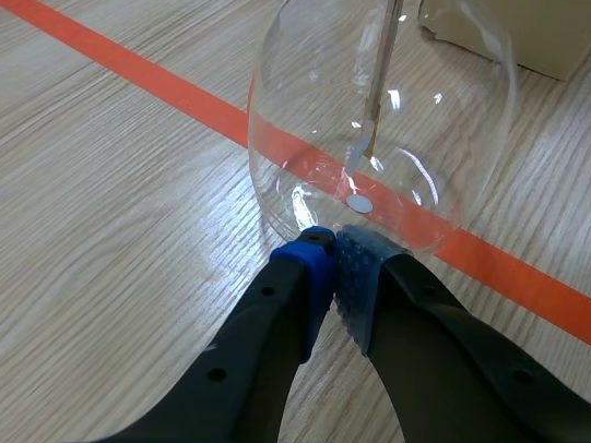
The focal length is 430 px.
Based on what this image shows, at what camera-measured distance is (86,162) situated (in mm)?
213

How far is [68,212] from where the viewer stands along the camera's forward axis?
0.196 meters

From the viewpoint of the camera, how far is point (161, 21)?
28.2 cm

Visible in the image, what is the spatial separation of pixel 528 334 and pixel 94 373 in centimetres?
16.3

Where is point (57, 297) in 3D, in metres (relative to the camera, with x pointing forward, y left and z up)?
(0.173, 0.096, -0.031)

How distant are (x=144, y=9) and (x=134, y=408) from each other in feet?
0.837

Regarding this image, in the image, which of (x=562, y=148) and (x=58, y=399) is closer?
(x=58, y=399)

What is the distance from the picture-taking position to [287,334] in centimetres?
8.9

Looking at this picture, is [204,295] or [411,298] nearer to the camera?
[411,298]

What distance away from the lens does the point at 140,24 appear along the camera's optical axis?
0.918ft

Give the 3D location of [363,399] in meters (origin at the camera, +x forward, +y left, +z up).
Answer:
(0.149, -0.024, -0.063)

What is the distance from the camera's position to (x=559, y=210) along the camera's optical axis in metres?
0.195

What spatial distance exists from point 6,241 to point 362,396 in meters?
0.164

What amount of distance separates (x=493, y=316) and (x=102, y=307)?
0.506ft

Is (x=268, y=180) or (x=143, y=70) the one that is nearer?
(x=268, y=180)

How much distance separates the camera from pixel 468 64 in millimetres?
255

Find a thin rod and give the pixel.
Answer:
[385,67]

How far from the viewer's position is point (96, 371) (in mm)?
156
